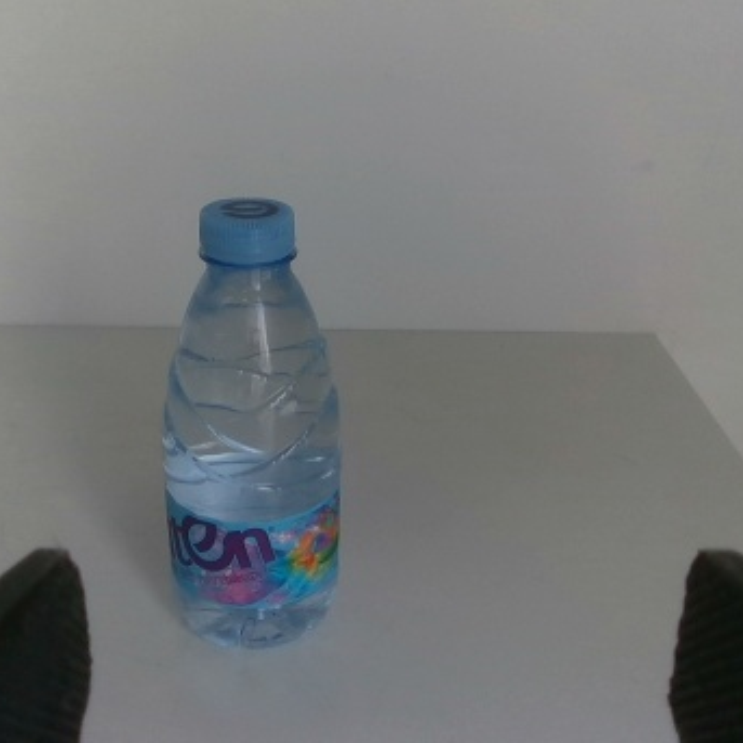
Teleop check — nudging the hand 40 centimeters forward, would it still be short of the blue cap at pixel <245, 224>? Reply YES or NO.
NO

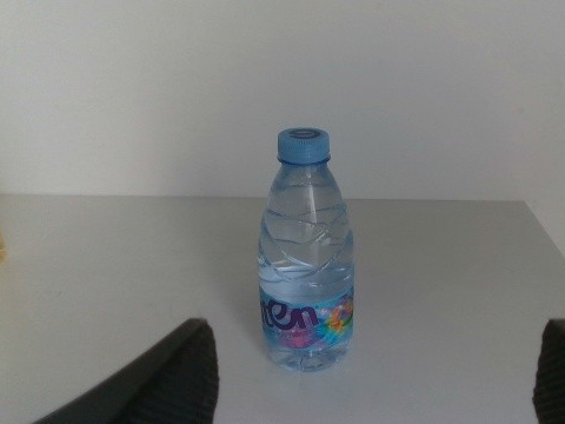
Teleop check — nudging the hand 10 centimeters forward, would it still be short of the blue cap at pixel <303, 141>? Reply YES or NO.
YES

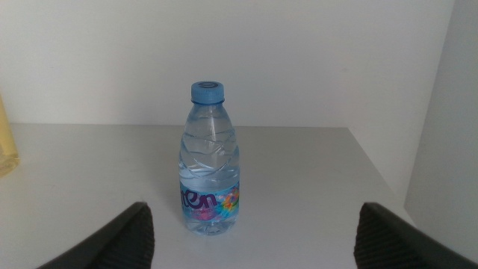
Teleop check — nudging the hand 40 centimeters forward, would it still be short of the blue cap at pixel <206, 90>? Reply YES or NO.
NO

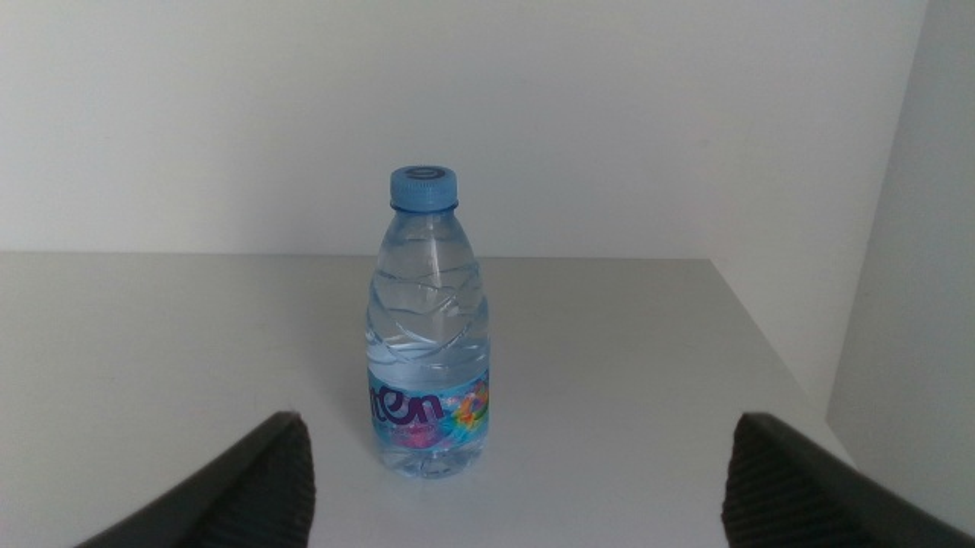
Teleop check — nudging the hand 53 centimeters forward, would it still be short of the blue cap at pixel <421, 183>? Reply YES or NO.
NO

